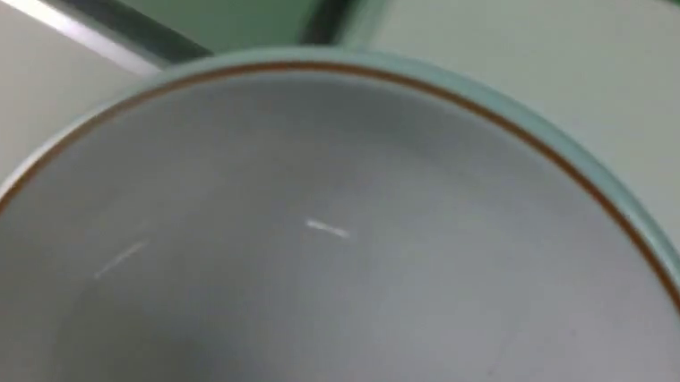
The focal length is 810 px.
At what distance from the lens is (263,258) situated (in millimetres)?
154

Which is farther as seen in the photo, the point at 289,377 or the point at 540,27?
the point at 540,27

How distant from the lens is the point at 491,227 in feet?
0.458

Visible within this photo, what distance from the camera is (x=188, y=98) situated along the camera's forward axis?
13.8cm

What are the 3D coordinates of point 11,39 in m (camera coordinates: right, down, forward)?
(-0.119, -0.054, 0.312)

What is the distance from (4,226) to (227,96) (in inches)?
1.83

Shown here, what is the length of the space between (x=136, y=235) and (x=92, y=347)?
0.98 inches

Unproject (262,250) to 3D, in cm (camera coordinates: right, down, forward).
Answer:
(-1.5, 1.1, 15.3)

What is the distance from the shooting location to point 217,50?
11.95 inches

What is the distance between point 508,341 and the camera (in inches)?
5.67

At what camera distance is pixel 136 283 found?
0.520 feet

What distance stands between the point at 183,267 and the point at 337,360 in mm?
34

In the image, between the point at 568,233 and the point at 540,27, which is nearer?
the point at 568,233

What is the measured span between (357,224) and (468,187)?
0.88 inches

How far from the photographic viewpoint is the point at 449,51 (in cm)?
30.1

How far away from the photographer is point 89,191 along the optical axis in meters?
0.148

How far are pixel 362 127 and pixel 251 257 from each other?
0.116ft

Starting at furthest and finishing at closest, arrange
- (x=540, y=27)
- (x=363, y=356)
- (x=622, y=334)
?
(x=540, y=27), (x=363, y=356), (x=622, y=334)

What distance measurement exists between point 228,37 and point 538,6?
4.50 inches

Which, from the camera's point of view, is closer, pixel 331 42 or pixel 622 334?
pixel 622 334

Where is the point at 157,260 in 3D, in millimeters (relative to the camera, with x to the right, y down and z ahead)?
(-35, 13, 157)

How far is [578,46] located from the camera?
0.298 metres

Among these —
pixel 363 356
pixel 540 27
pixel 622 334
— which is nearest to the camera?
pixel 622 334
